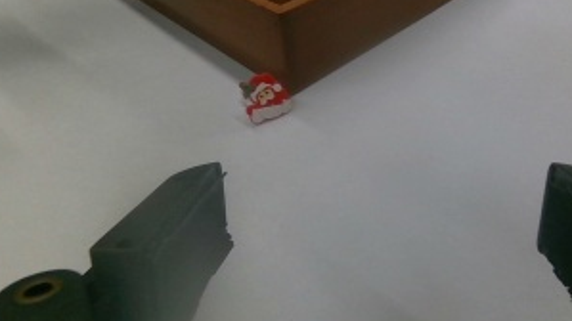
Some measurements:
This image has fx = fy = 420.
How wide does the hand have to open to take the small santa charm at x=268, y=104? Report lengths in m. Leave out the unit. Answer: 0.021
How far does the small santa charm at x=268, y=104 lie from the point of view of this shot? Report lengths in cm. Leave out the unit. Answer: 22.1
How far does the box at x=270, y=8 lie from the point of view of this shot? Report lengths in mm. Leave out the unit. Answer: 205
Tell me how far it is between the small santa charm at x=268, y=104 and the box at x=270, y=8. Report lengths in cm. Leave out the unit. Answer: 4.8
